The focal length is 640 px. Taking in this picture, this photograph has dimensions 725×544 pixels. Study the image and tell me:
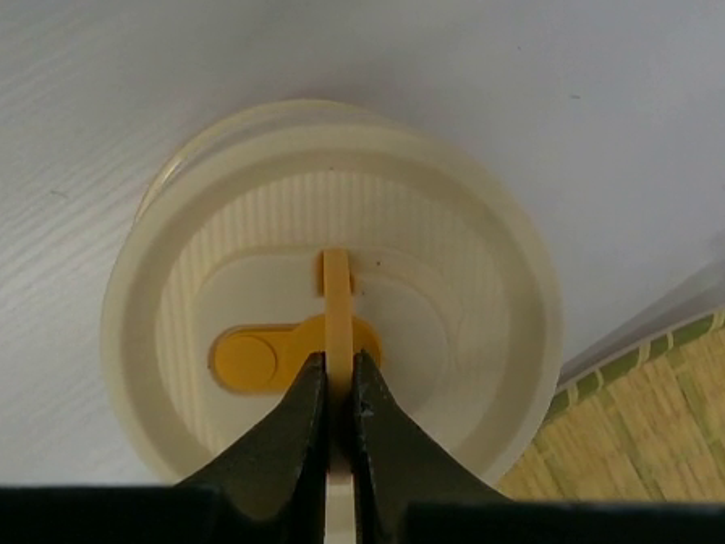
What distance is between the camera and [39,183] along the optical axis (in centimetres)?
22.8

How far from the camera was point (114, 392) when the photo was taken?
5.93 inches

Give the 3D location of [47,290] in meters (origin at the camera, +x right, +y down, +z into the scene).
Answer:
(-0.118, 0.007, 0.235)

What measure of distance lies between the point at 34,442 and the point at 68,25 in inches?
6.18

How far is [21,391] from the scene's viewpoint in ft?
0.785

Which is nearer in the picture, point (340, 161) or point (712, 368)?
point (340, 161)

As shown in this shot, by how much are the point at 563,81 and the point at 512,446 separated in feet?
0.516

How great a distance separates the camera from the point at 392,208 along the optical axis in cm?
14.7

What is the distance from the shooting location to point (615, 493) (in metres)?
0.284

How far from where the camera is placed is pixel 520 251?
0.148m

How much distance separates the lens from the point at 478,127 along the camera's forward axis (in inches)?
9.87

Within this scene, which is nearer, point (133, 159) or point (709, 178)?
point (133, 159)

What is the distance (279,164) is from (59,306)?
0.140m

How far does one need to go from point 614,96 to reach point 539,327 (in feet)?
0.481

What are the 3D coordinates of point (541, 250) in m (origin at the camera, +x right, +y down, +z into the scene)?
(0.042, -0.005, 0.149)

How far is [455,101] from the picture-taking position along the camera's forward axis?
0.247 m

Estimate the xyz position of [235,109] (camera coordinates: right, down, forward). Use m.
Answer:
(-0.047, -0.060, 0.234)

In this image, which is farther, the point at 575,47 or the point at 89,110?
the point at 575,47

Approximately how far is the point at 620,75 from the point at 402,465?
0.743 feet

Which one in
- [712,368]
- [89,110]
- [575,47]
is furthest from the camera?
[712,368]

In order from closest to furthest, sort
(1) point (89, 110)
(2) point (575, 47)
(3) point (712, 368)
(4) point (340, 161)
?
(4) point (340, 161)
(1) point (89, 110)
(2) point (575, 47)
(3) point (712, 368)

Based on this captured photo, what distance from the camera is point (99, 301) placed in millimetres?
238

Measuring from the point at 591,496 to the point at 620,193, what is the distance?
13.4 cm
